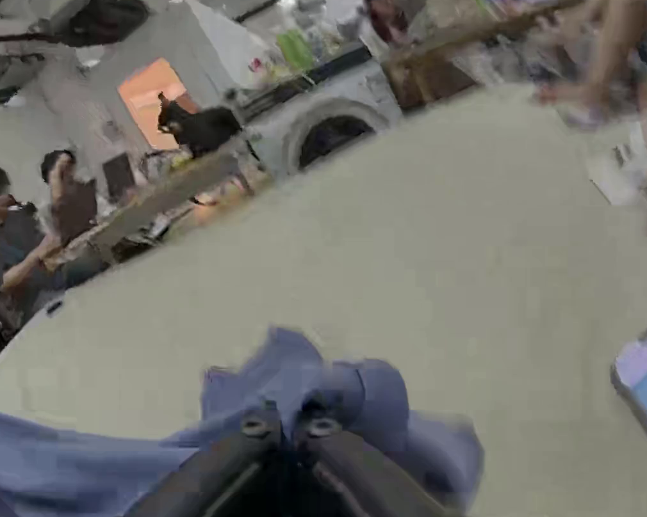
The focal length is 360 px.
| the spot at pixel (527, 319) depth (from camera) | 314 millimetres |
| deeper of the spot at pixel (501, 118) and the spot at pixel (491, 290) | the spot at pixel (501, 118) |
| depth to the spot at pixel (198, 276) | 774 millimetres |
| depth to the spot at pixel (507, 151) | 657 millimetres |
| the spot at pixel (274, 242) z-depth | 760 millimetres |
| sensor-to-spot at pixel (49, 342) distance | 789 millimetres |
